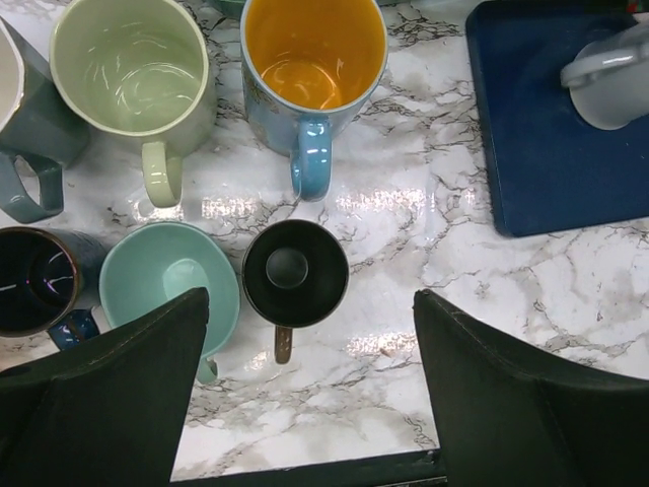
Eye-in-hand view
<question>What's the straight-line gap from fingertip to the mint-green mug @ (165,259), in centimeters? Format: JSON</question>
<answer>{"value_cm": 18.9}</answer>
